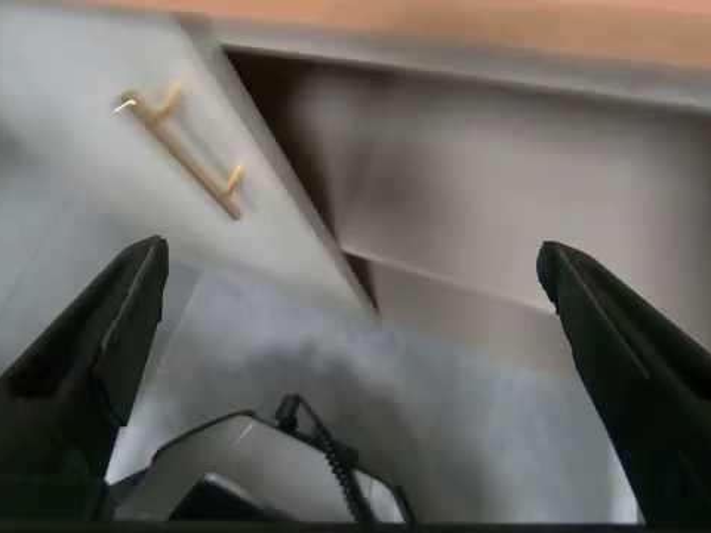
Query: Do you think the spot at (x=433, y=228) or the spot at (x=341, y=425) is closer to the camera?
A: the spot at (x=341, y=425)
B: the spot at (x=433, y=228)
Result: B
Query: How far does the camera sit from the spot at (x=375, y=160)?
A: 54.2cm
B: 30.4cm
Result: A
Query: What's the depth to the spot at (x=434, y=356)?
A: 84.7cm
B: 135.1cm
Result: A
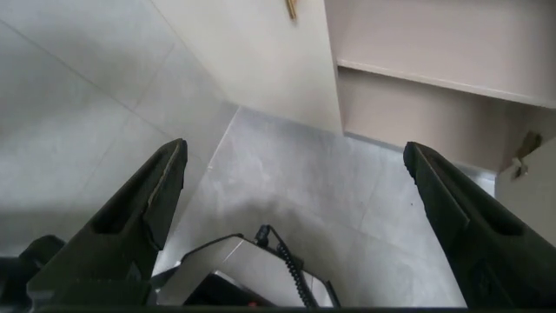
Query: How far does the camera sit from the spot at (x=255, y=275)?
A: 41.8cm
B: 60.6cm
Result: B
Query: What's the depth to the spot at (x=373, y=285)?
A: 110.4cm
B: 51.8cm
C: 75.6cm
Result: C
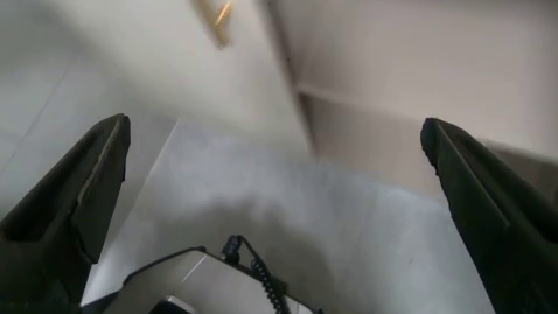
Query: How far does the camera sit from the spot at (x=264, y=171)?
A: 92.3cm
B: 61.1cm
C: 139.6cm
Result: A
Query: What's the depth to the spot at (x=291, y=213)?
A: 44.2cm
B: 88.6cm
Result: B
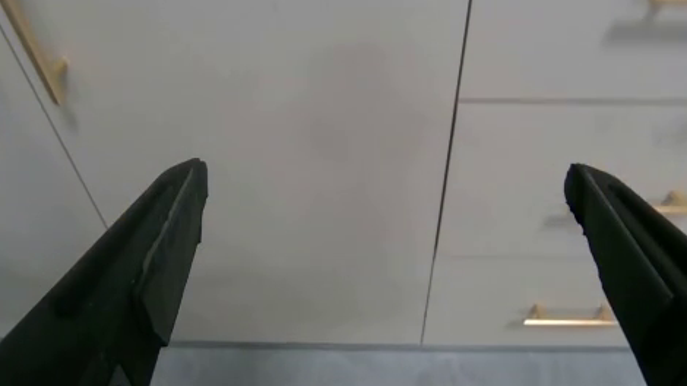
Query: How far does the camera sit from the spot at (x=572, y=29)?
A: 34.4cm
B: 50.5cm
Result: A
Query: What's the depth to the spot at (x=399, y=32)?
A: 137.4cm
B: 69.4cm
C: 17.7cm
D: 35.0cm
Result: D
